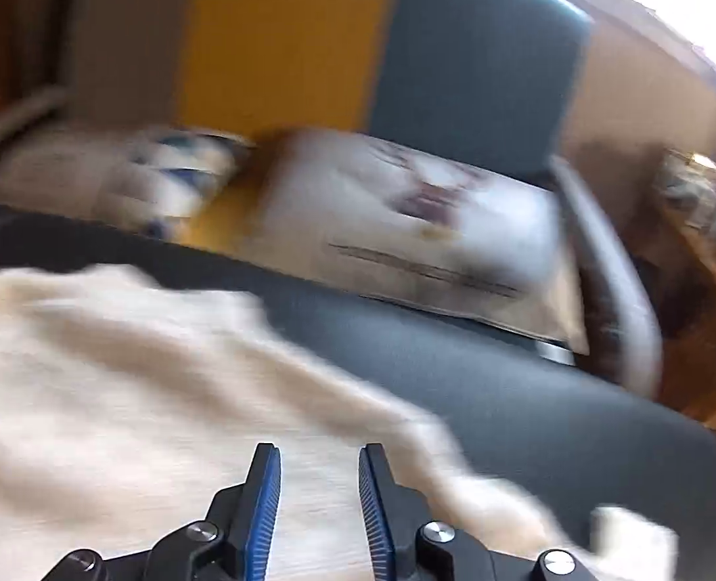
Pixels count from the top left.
Input: How far back from the lens is the surface at (51, 80), in cm?
Output: Roughly 65.4 cm.
Input: How far is the surface at (49, 419) away from the surface at (51, 80), in cm?
Output: Roughly 93.3 cm.
Input: distance from camera to the surface at (540, 568), in cm?
Output: Roughly 6.1 cm.
